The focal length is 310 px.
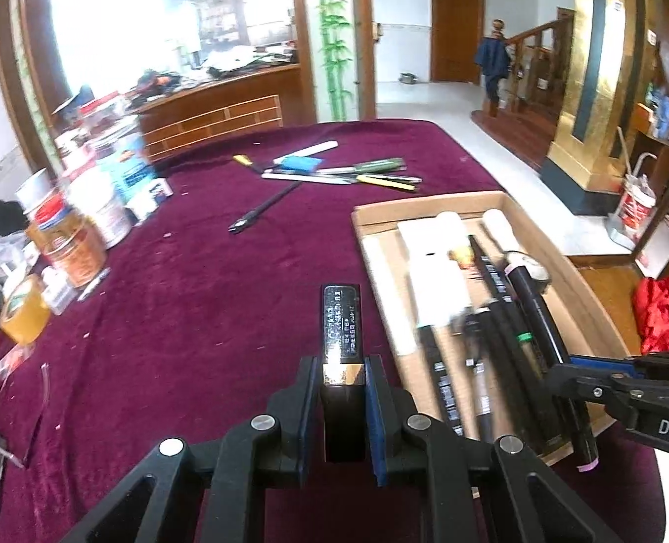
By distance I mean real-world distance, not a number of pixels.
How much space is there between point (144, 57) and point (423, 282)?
1450 mm

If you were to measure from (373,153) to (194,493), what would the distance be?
1.812 feet

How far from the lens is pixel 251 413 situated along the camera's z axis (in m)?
0.226

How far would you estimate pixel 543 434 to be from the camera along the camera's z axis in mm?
171

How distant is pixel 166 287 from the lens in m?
0.333

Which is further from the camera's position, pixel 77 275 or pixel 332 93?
pixel 332 93

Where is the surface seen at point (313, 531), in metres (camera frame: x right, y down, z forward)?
(-0.016, 0.183, 0.157)

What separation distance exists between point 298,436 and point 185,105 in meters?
1.255

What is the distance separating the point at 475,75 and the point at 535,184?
3.303 meters

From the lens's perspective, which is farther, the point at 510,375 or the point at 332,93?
the point at 332,93

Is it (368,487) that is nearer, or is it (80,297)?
(368,487)

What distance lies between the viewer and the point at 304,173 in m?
0.477

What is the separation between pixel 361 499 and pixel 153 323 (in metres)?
0.276

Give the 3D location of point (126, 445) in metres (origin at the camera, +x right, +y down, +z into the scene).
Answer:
(-0.193, 0.158, 0.199)

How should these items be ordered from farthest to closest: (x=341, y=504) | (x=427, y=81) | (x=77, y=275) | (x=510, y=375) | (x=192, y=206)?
(x=427, y=81) → (x=192, y=206) → (x=77, y=275) → (x=510, y=375) → (x=341, y=504)

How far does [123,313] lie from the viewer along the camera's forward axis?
309 millimetres

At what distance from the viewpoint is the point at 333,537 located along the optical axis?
15.3cm

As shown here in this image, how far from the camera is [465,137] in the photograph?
93.98 inches

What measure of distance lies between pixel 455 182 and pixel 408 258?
0.206 m

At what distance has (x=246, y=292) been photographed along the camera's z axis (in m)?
0.320

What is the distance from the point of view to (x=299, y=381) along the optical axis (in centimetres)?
9.9

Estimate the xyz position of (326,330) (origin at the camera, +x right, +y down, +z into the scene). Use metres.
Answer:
(-0.003, 0.023, 0.119)

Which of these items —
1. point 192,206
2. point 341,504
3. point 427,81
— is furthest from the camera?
point 427,81
